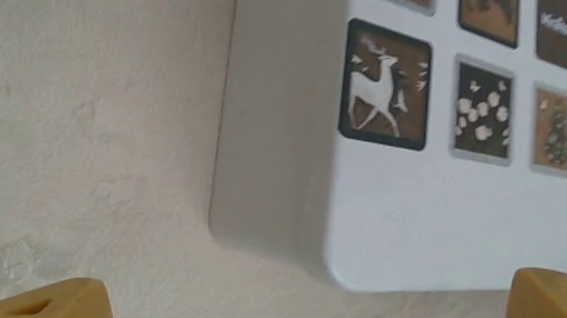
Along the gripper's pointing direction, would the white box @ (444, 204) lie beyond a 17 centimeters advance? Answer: no
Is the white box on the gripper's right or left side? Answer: right
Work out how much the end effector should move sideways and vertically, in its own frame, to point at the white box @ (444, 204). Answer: right 5.1 centimeters / down 5.3 centimeters
